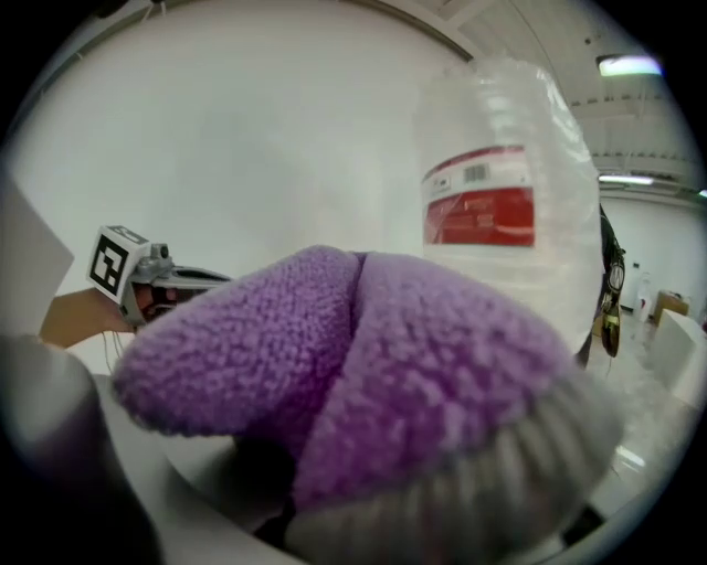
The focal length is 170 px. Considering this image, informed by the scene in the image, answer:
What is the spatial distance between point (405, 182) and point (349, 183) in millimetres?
215

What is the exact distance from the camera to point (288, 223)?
1.374 ft

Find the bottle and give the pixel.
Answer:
(497, 210)

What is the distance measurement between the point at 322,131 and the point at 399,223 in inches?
15.14

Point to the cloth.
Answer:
(344,354)

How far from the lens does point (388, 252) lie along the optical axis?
544 mm

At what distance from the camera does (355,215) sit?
481 mm

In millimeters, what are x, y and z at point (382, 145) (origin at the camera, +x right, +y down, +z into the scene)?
(101, -468, 470)

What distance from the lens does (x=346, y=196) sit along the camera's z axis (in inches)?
18.15

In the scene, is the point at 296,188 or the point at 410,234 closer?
the point at 296,188

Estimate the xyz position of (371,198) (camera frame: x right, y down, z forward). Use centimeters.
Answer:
(5.8, -26.4, 48.9)

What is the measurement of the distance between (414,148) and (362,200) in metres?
0.333

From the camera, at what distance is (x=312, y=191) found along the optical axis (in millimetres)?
424

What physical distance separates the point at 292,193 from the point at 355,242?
22.7 centimetres

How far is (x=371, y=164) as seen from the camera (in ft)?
1.540

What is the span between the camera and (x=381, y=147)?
47.0 centimetres

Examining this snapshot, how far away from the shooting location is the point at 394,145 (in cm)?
48.5
